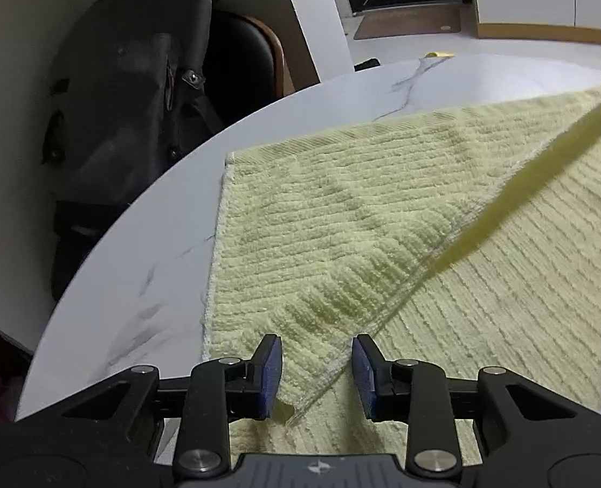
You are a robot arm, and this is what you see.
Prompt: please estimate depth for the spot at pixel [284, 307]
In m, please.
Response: Roughly 0.18 metres from the viewpoint.

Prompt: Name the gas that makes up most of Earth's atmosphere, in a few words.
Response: Nitrogen

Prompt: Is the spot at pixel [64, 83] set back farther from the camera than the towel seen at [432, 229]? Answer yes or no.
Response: yes

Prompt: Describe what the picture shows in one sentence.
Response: A black two-fingered gripper is held over a pale yellow ribbed cloth with one part folded over, lying on a round white marbled table, with a dark bag on a chair behind it.

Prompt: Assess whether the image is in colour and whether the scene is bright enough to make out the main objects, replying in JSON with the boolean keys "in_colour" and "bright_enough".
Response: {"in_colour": true, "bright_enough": true}

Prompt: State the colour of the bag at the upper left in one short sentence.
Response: The bag is black or very dark grey.

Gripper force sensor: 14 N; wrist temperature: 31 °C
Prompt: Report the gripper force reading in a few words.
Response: 14 N

